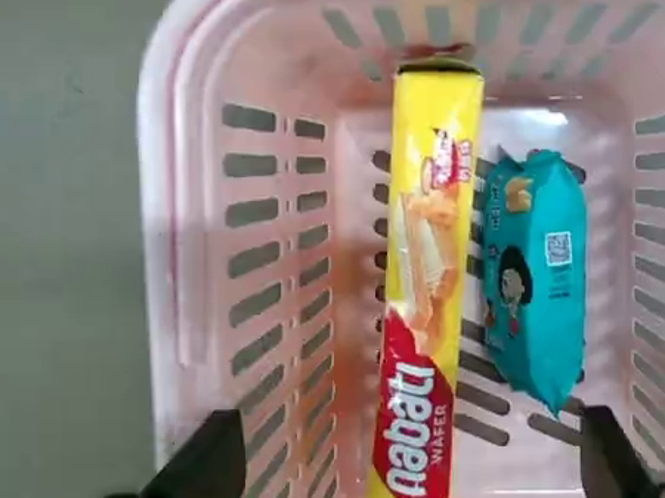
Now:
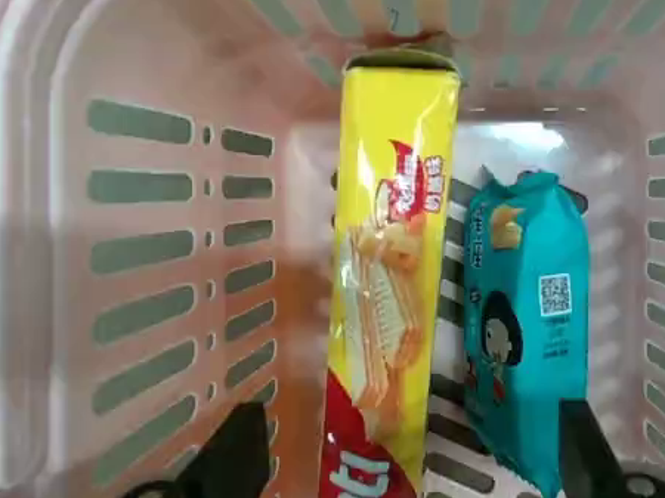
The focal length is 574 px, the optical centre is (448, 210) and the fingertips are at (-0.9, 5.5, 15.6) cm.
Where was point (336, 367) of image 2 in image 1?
[392, 298]
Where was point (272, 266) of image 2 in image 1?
[327, 228]
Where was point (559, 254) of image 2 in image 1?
[562, 216]
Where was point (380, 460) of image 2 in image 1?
[427, 367]
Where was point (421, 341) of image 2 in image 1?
[456, 279]
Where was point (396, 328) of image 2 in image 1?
[438, 269]
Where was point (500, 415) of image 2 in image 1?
[514, 345]
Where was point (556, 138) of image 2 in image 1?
[560, 120]
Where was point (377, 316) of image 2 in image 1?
[424, 260]
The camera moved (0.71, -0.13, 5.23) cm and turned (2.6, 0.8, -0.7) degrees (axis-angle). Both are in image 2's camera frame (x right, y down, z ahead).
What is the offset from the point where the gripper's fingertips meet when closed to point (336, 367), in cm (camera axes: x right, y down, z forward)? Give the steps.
Same point in image 1: (392, 298)
Lens distortion: small
With the camera's turn undone = (392, 298) rotated by (-2.6, -0.8, 0.7) degrees = (382, 324)
Disparity in x = 382 - 336 = 46 px
Pixels from centre = 382 - 448 = -66 px
Depth = (focal length * move right - pixels from centre * move ahead) / disparity = (574 * 0.71 - (-66) * 5.23) / 46 = (407.54 - (-345.18)) / 46 = 752.72 / 46 = 16.4 cm
Right of the camera = (x - centre x) * depth / focal length = (336 - 448) * 16.4 / 574 = -3.2 cm
Down from the camera = (y - centre y) * depth / focal length = (367 - 210) * 16.4 / 574 = 4.5 cm
Offset = (right, down, depth) - fingertips = (-3.2, 4.5, 16.4) - (-0.9, 5.5, 15.6) = (-2.3, -1.0, 0.8) cm
Would closing now pinch that exact spot? maybe
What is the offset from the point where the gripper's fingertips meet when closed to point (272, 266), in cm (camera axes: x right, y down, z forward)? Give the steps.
Same point in image 1: (327, 228)
Lens distortion: small
With the camera's turn undone = (327, 228) rotated by (-2.6, -0.8, 0.7) degrees = (318, 253)
Disparity in x = 318 - 272 = 46 px
Pixels from centre = 318 - 448 = -130 px
Depth = (focal length * move right - pixels from centre * move ahead) / disparity = (574 * 0.71 - (-130) * 5.23) / 46 = (407.54 - (-679.9)) / 46 = 1087.44 / 46 = 23.6 cm
Right of the camera = (x - centre x) * depth / focal length = (272 - 448) * 23.6 / 574 = -7.2 cm
Down from the camera = (y - centre y) * depth / focal length = (266 - 210) * 23.6 / 574 = 2.3 cm
Offset = (right, down, depth) - fingertips = (-7.2, 2.3, 23.6) - (-0.9, 5.5, 15.6) = (-6.3, -3.2, 8.0) cm
Would closing now pinch that exact spot? no
